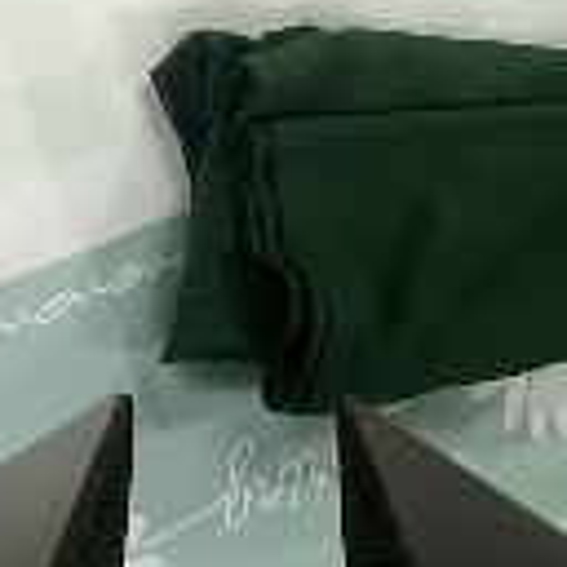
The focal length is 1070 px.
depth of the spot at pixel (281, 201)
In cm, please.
45.2 cm.
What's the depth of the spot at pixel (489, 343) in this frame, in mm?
492 mm.
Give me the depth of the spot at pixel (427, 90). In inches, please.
19.6 in.
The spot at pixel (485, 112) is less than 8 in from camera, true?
No.
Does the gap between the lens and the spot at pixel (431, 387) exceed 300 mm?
Yes.
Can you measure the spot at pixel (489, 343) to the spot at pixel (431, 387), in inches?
1.4 in.
